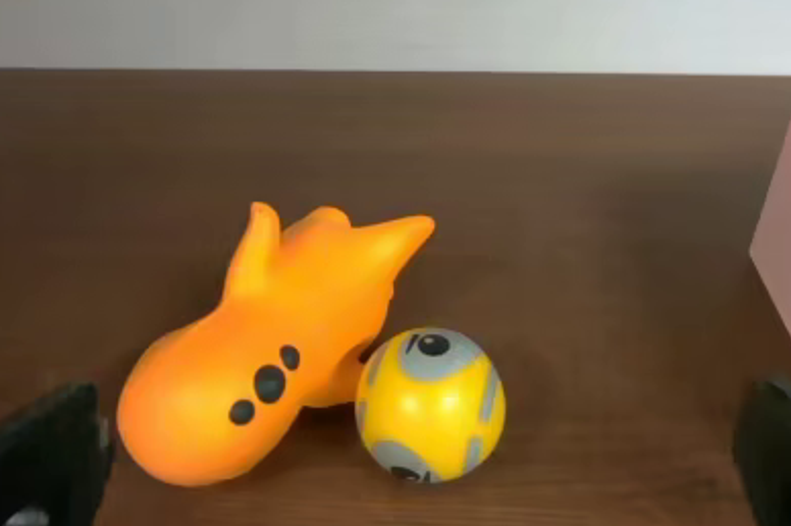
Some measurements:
In the approach direction, what's the distance between the fingertips and the orange toy at x=259, y=361 (mm)? 123
remaining end effector advance to the yellow ball at x=433, y=404 (mm)? 105
how far left-right is the yellow ball at x=433, y=404 relative to the hand
(in mm) Count left as positive. -2
How far must I translate sideways so my jaws align with the orange toy at x=259, y=361 (mm)? Count left as positive. +63
